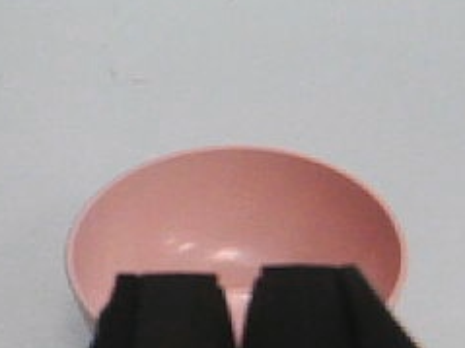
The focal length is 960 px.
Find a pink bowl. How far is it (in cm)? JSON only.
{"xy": [211, 210], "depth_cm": 43.3}
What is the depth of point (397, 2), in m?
0.702
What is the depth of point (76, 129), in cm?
55.7
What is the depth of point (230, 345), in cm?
10.3
